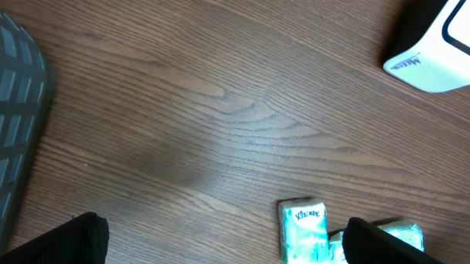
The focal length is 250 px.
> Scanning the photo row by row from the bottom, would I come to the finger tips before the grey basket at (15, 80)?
Yes.
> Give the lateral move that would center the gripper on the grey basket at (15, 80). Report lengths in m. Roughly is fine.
Left by 0.15 metres.
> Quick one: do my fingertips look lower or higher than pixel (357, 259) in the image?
Higher.
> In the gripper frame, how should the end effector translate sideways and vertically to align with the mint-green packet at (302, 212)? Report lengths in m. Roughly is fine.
Right by 0.09 metres; down by 0.13 metres.
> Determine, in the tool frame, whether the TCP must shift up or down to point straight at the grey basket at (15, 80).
Up.
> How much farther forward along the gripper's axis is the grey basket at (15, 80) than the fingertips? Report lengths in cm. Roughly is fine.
About 11 centimetres.
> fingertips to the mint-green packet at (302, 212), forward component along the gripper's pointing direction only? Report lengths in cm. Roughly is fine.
About 15 centimetres.
